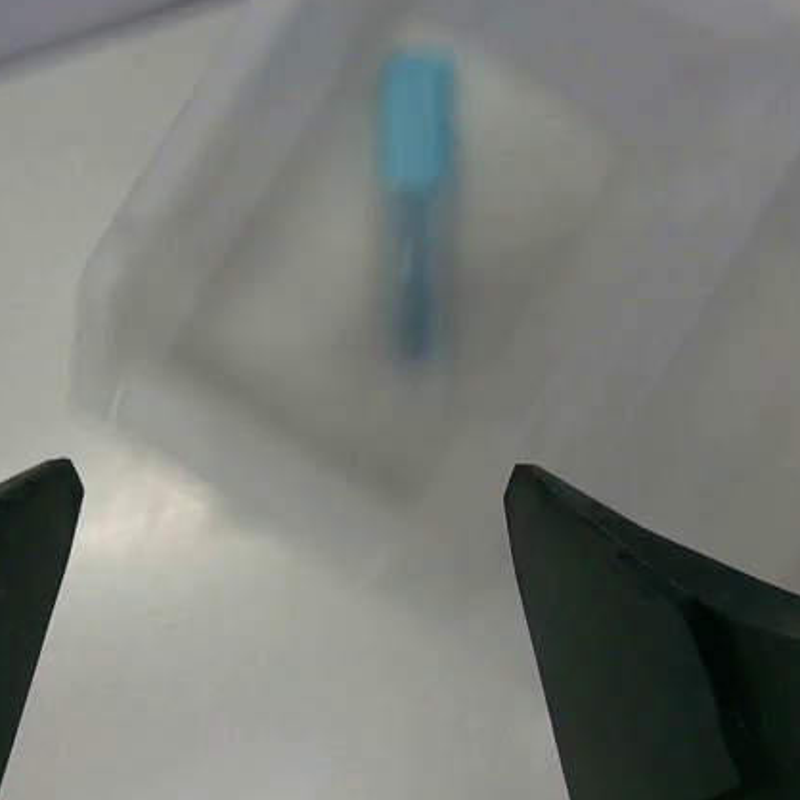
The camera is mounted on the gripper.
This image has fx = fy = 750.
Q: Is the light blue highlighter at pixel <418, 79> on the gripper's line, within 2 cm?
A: No.
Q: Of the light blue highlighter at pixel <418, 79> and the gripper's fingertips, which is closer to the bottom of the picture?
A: The gripper's fingertips.
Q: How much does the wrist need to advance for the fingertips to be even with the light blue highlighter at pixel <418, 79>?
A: About 6.2 in.
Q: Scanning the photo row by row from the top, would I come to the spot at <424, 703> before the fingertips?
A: No.
